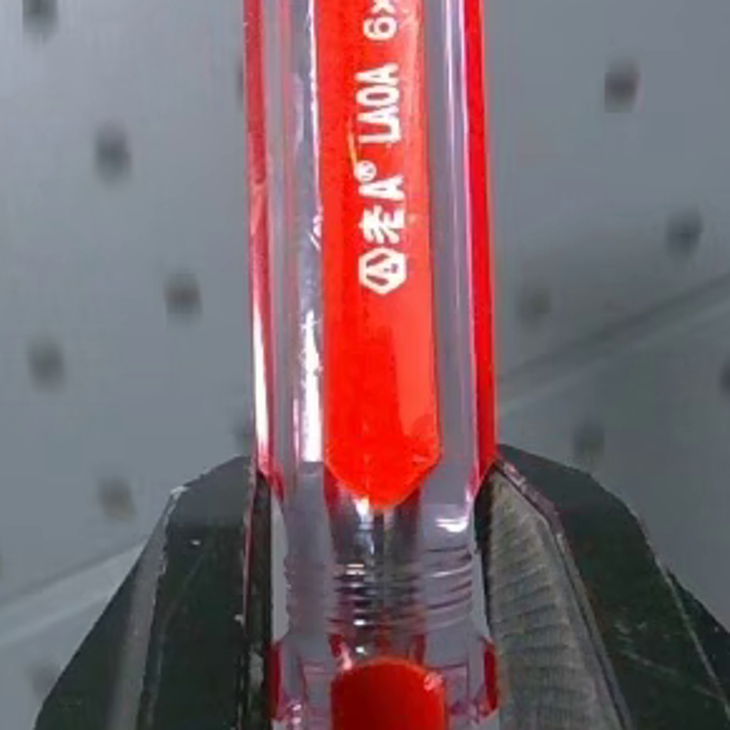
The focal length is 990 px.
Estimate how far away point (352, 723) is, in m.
0.095
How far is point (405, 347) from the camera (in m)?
0.093
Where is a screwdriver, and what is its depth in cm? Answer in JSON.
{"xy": [365, 41], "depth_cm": 9.2}
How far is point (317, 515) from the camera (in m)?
0.095
